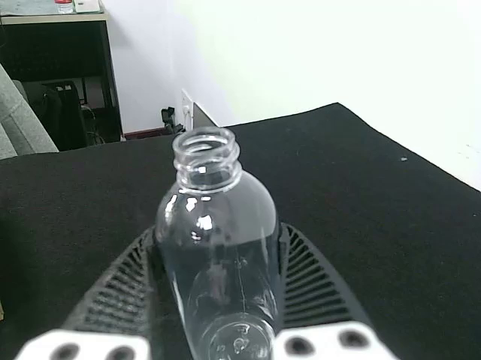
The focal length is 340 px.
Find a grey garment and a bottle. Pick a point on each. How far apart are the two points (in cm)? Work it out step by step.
Grey garment: pixel (22, 127), depth ≈ 59.5 cm
Bottle: pixel (218, 224), depth ≈ 10.8 cm
Offset across the image ≈ 37.8 cm
Depth offset = 59.5 − 10.8 = 48.7 cm
Distance = √(offset across the image² + depth offset²) = √(37.8² + 48.7²) = 61.6 cm
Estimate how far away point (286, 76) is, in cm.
72.9
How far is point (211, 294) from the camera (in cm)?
11.7
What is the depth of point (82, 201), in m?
0.37
